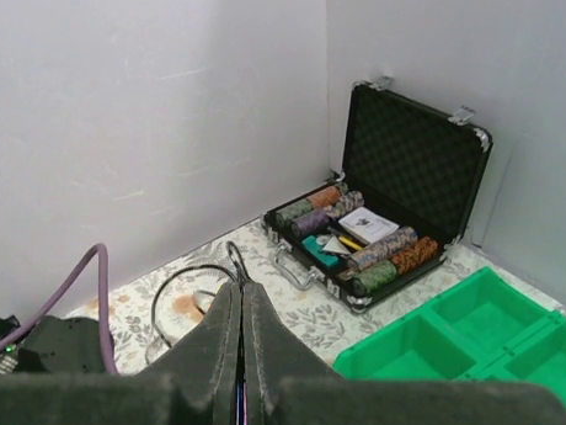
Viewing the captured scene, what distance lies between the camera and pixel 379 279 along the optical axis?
799 mm

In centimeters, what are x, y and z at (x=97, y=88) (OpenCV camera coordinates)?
(-29.1, -19.5, 74.4)

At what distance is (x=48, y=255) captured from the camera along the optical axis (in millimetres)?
814

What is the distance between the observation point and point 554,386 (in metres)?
0.663

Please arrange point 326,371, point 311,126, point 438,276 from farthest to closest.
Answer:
point 311,126, point 438,276, point 326,371

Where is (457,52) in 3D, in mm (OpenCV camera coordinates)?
(272, -251, 786)

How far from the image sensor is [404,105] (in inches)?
33.92

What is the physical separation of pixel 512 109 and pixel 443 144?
4.46 inches

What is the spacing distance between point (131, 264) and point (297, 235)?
0.332 m

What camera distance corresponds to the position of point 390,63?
0.897m

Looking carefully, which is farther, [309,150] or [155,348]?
[309,150]

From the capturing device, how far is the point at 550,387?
66.1cm

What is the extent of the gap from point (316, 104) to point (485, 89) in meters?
0.370

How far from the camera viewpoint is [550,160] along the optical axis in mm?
737

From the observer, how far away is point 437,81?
83.5 cm

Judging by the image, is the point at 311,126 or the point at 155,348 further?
the point at 311,126

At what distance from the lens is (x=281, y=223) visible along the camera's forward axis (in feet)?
3.092

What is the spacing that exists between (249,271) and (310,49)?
1.489ft

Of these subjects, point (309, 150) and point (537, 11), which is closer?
point (537, 11)

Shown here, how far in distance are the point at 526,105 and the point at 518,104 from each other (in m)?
0.011

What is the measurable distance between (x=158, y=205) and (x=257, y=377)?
0.870m

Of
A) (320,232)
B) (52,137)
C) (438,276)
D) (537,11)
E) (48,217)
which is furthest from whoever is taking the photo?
(320,232)

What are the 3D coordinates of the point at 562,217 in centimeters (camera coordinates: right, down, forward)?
(42.0, 0.8, 75.4)
